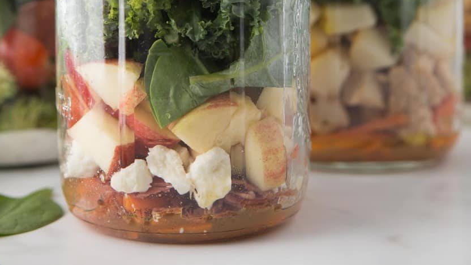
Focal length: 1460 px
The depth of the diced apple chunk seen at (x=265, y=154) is fifty-four centimetres.
